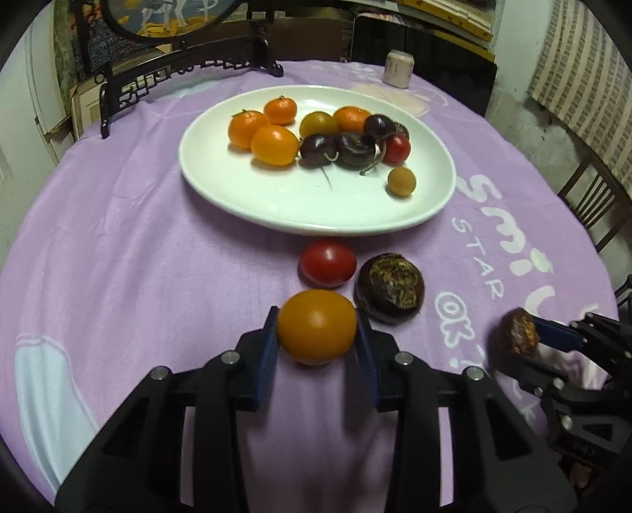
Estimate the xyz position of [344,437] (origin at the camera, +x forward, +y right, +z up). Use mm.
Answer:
(96, 14, -95)

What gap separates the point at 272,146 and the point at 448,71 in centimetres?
141.4

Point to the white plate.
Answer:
[221,189]

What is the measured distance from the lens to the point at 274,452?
8.8 centimetres

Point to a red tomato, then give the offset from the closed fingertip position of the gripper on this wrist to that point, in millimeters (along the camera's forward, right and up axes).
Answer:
(328, 263), offset (2, 7, 28)

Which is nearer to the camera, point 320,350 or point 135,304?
point 320,350

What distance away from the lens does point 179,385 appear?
6.6cm

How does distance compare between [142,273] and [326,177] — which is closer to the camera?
[142,273]

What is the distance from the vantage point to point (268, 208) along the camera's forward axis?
17.1 centimetres

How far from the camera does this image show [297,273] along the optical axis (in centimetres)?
15.2

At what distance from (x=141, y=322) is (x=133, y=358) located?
2.4 cm

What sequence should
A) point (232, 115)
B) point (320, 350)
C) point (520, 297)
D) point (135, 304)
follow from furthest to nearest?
point (232, 115)
point (520, 297)
point (135, 304)
point (320, 350)

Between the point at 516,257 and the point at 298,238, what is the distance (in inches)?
8.18

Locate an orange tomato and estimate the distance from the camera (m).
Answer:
[316, 327], 0.095 m

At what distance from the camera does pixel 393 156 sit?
0.209 meters

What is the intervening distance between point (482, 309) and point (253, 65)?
2.021 ft

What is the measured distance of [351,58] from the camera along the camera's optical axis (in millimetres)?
881

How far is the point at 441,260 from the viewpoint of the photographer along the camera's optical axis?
0.169 meters

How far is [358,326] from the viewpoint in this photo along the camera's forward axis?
0.107 metres

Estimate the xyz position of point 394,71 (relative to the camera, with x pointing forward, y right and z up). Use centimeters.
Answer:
(41.5, 17.8, 40.2)
